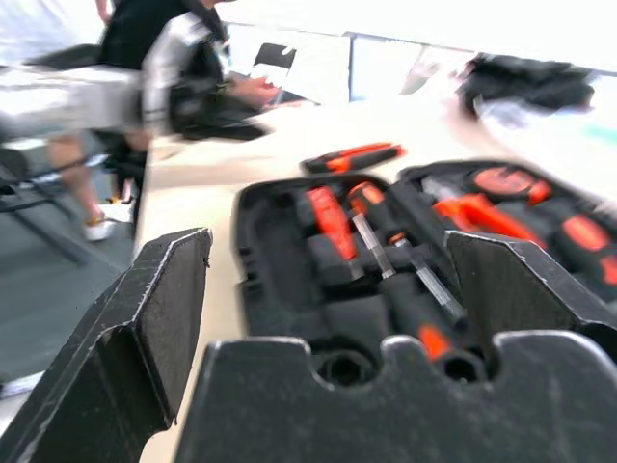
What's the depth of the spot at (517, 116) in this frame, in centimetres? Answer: About 50.1cm
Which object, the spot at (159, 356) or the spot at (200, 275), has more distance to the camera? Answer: The spot at (200, 275)
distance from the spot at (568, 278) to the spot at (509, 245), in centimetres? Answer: About 1.2cm
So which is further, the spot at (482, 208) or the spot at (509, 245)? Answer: The spot at (482, 208)
